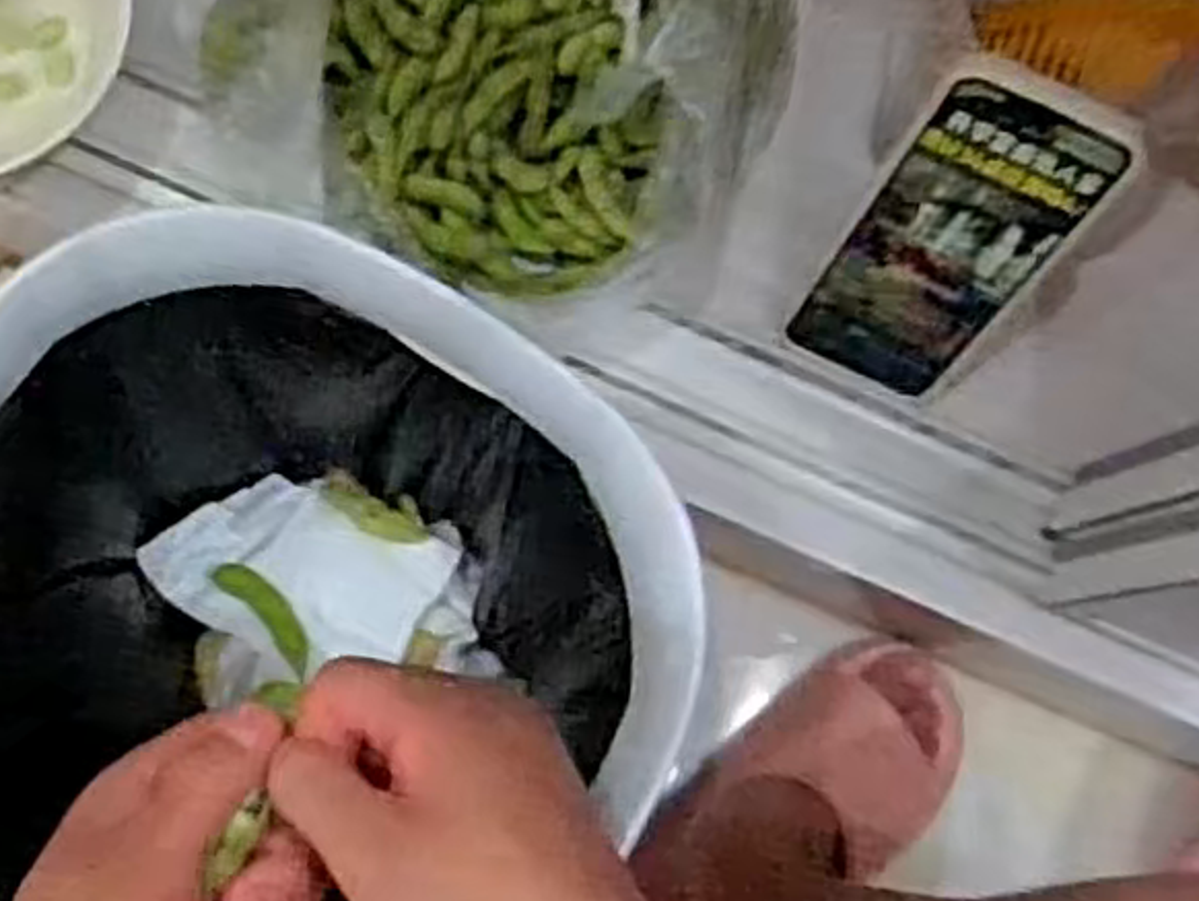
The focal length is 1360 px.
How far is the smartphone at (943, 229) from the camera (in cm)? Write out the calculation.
Edge pixels: (1069, 90), (872, 388)
Real size parallel to the image plane: about 14.8 cm
Size in the image = sqrt((1069 - 872)^2 + (388 - 90)^2) = 357 px
Depth = focal length * real size / size in the image = 1360 * 14.8 / 357 = 56.4 cm
